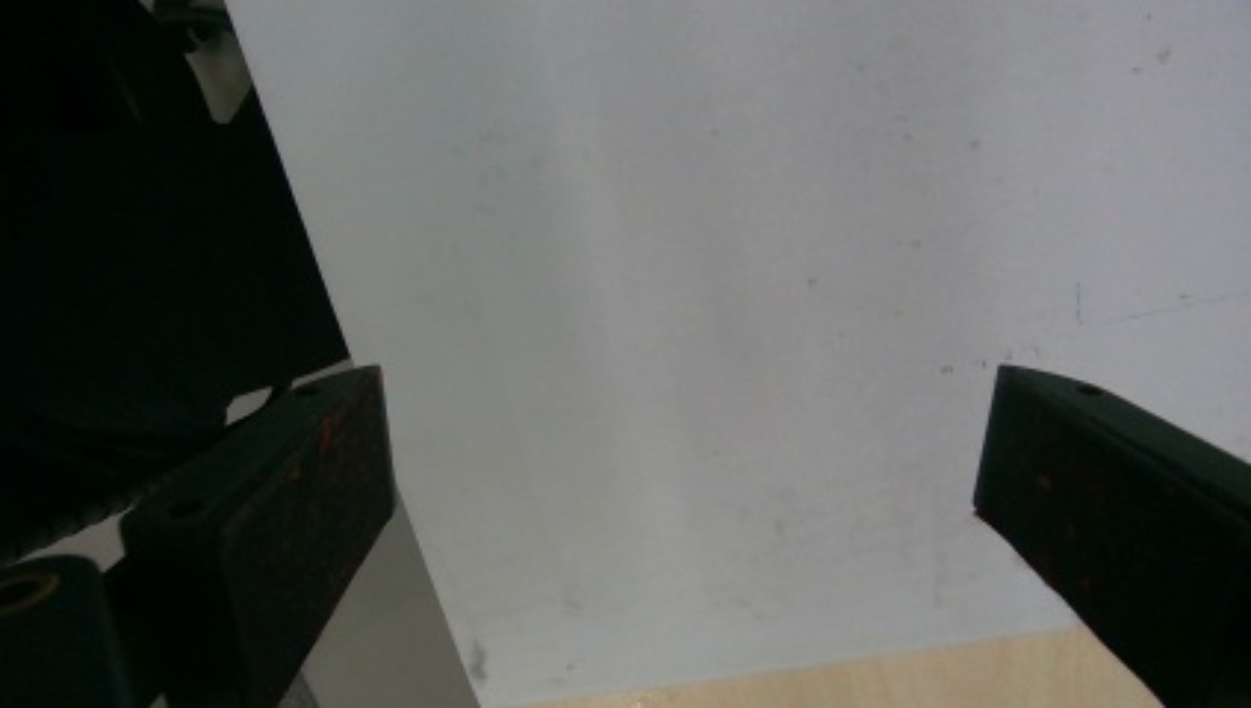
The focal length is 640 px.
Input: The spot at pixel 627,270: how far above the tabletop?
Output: It's 0 in up.
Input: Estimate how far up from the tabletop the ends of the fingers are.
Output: I'd estimate 6 in.
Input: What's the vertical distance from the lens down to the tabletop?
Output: It's 10 in up.
